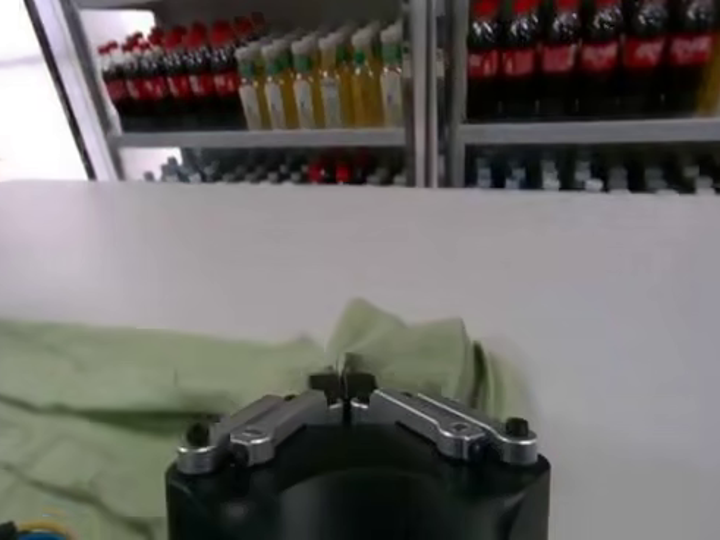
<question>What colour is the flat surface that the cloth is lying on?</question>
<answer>The flat surface is white.</answer>
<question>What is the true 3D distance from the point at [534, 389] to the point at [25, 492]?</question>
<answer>317 millimeters.</answer>
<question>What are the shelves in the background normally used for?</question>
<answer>They are normally used for storing and displaying items.</answer>
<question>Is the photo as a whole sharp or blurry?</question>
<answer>Blurry</answer>
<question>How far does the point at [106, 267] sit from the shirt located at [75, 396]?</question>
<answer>225 millimeters.</answer>
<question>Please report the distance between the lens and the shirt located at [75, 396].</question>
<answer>321 millimeters.</answer>
